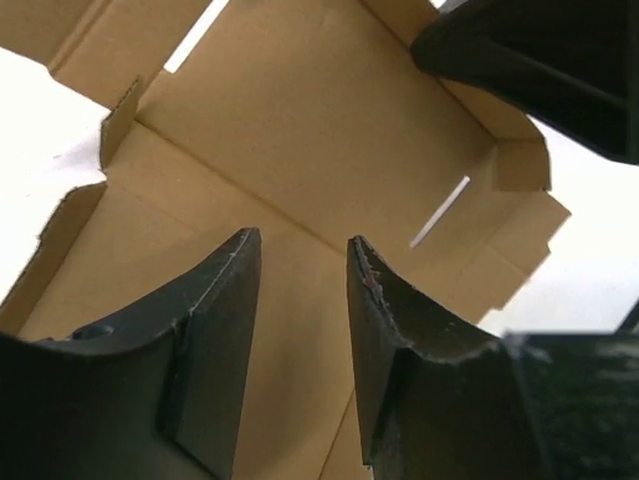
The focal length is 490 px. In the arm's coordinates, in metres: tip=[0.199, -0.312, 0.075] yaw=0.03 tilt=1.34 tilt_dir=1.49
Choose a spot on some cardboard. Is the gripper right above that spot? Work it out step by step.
Cardboard: pixel (297, 126)
Going straight down, the gripper lands at: (243, 284)
Offset right in the image ≈ 0.002 m
Offset up in the image ≈ 0.050 m
Image right, in the arm's axes = (cos(yaw), sin(yaw)) = (cos(0.03), sin(0.03)) = (1.000, 0.030)
Image up, in the arm's axes = (-sin(yaw), cos(yaw)) = (-0.030, 1.000)
Move = offset right × image right + offset up × image up = 0.002 × (1.000, 0.030) + 0.050 × (-0.030, 1.000) = (0.001, 0.050) m
Goal = tip + move = (0.199, -0.312) + (0.001, 0.050) = (0.200, -0.262) m
Distance to move = √(0.001² + 0.050²) = 0.050 m
Lined up (within 0.02 m)? 0.050 ≥ 0.02, so no
